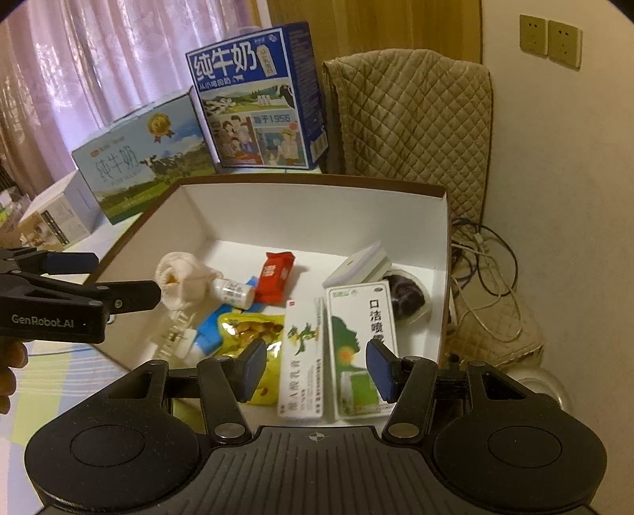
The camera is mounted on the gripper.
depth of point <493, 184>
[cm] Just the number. 68.2
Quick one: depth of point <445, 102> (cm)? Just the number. 55.4
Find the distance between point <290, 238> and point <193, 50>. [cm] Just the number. 42.0
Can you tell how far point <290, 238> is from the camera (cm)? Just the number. 38.2
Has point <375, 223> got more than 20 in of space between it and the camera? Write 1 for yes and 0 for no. 0
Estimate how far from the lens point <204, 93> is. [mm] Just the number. 472
